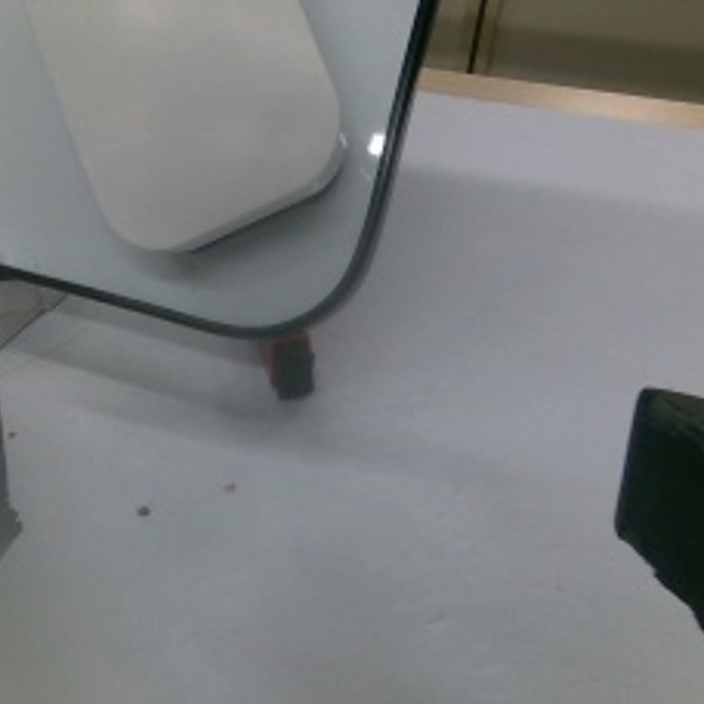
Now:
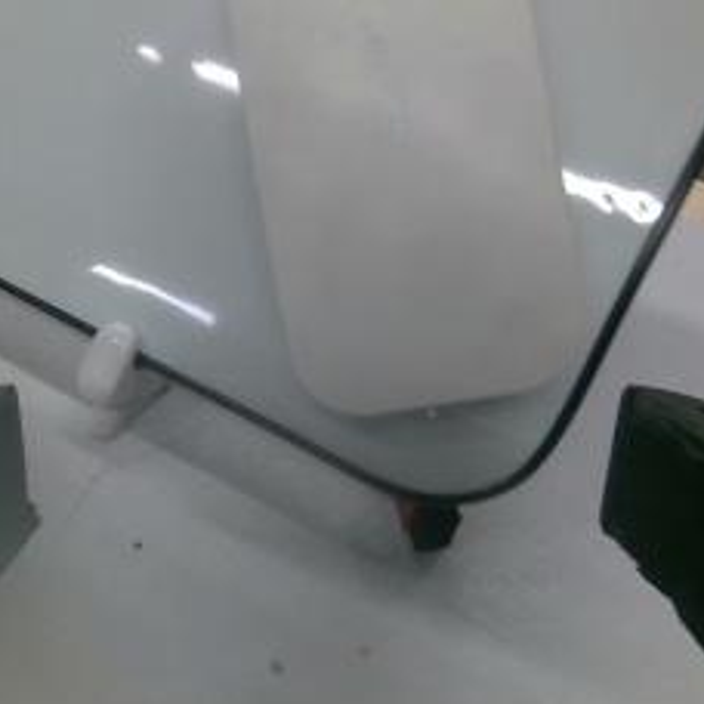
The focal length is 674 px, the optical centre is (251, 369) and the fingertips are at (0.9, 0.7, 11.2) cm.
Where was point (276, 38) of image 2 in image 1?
out of view
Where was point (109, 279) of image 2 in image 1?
out of view
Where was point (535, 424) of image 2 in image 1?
[346, 233]
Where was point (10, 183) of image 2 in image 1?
out of view
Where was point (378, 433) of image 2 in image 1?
[210, 281]
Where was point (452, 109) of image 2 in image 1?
out of view
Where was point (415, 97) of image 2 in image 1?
out of view
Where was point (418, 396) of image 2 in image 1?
[217, 213]
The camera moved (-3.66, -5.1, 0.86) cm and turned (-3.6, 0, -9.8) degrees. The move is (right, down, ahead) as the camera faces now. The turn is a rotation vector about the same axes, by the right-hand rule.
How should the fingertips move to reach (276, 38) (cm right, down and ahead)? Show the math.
Same point in image 1: out of view, so can't triangulate
Depth by eye ≈ 15.5 cm
Right of the camera = (x - centre x) × depth / focal length = (276 - 251) × 15.5 / 674 = 0.6 cm
Down from the camera = (y - centre y) × depth / focal length = (38 - 369) × 15.5 / 674 = -7.6 cm
From the fingertips = (right, down, depth) - fingertips = (0.6, -7.6, 15.5) - (0.9, 0.7, 11.2) = (-0.3, -8.3, 4.3) cm
Is that point where the fingertips would close? no
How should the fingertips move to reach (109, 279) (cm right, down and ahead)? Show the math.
Same point in image 1: out of view, so can't triangulate
Depth by eye ≈ 18.7 cm
Right of the camera = (x - centre x) × depth / focal length = (109 - 251) × 18.7 / 674 = -3.9 cm
Down from the camera = (y - centre y) × depth / focal length = (279 - 369) × 18.7 / 674 = -2.5 cm
From the fingertips = (right, down, depth) - fingertips = (-3.9, -2.5, 18.7) - (0.9, 0.7, 11.2) = (-4.8, -3.2, 7.5) cm
Is that point where the fingertips would close? no
